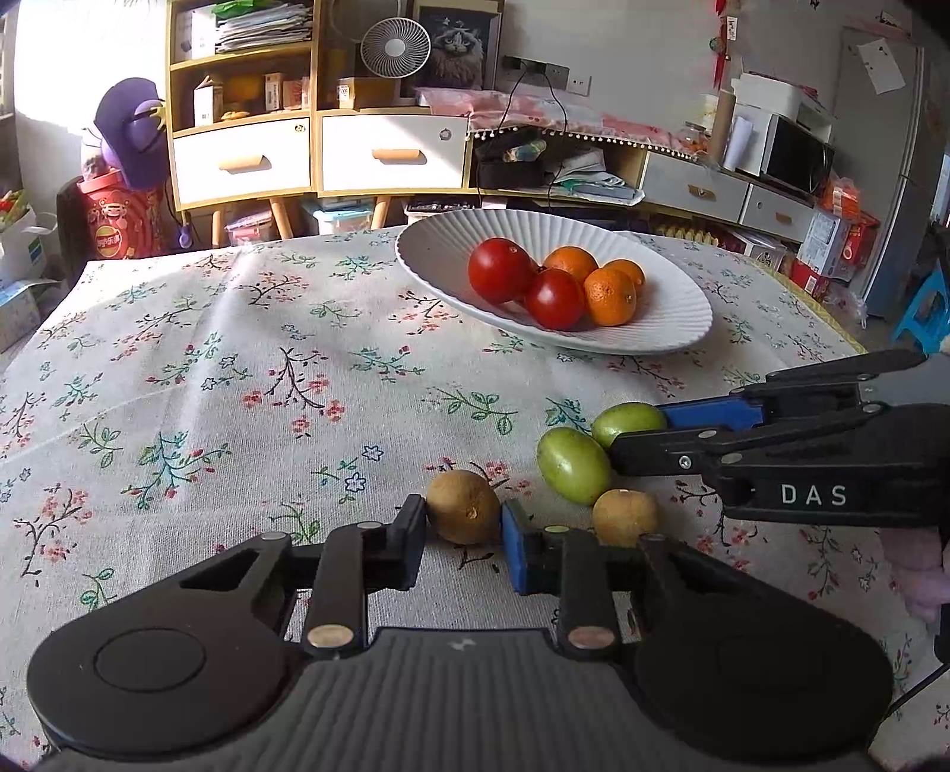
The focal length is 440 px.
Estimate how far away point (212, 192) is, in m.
0.876
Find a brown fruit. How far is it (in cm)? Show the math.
Pixel: (463, 507)
Edge pixels: (463, 470), (463, 545)
Size in pixels = 545 - 470 = 75 px
Actual size: about 2.6 cm
Distance from the camera = focal length * actual size / size in pixels = 440 * 2.6 / 75 = 15.3 cm
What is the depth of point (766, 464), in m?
0.096
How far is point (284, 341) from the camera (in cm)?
23.1
